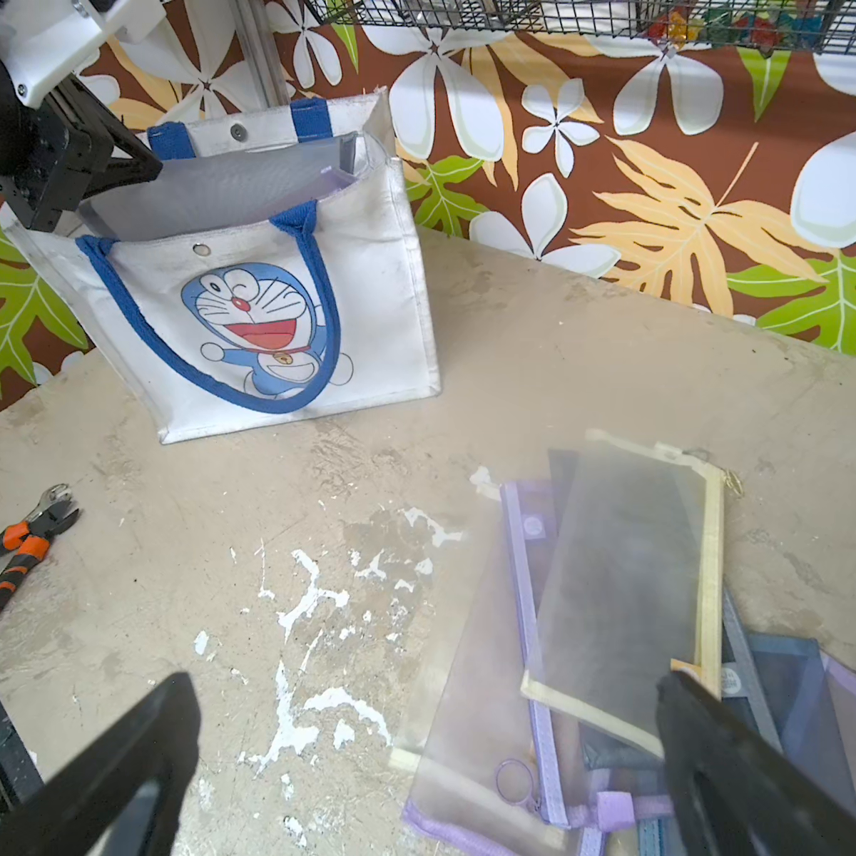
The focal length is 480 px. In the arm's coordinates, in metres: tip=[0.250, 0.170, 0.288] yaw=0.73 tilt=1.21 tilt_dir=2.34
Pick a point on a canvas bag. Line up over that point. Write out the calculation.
Canvas bag: at (334, 257)
Going straight down, the gripper lands at: (478, 836)
Gap right in the picture ≈ -0.088 m
Gap up in the picture ≈ 0.336 m
Picture right, in the arm's axes = (cos(yaw), sin(yaw)) = (cos(0.73), sin(0.73)) = (0.745, 0.667)
Picture up, in the arm's axes = (-sin(yaw), cos(yaw)) = (-0.667, 0.745)
Move = gap right · picture right + gap up · picture up = -0.088 · (0.745, 0.667) + 0.336 · (-0.667, 0.745) = (-0.290, 0.192) m
Target = tip + move = (0.250, 0.170) + (-0.290, 0.192) = (-0.040, 0.362) m
Distance to move = √((-0.290)² + 0.192²) = 0.348 m
Lined up before moving (within 0.02 m)? 0.348 ≥ 0.02, so no
